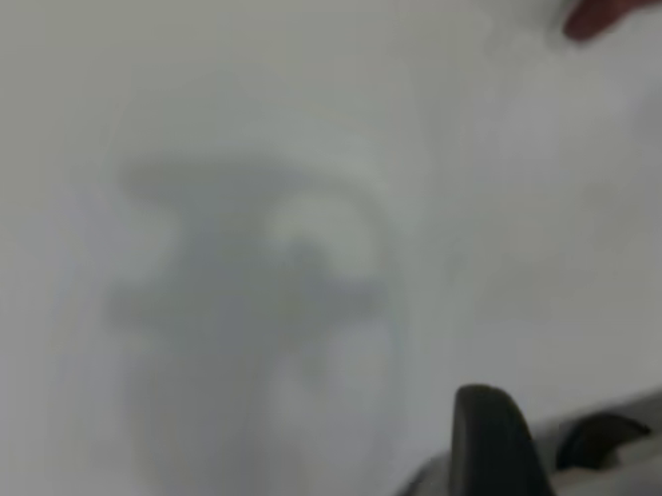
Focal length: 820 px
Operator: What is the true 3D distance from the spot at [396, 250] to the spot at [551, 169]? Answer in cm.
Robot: 11.1 cm
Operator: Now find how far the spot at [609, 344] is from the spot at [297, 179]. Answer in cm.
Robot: 22.8 cm
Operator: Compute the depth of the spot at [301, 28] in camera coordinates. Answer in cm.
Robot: 51.2 cm
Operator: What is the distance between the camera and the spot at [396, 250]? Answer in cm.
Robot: 52.7 cm
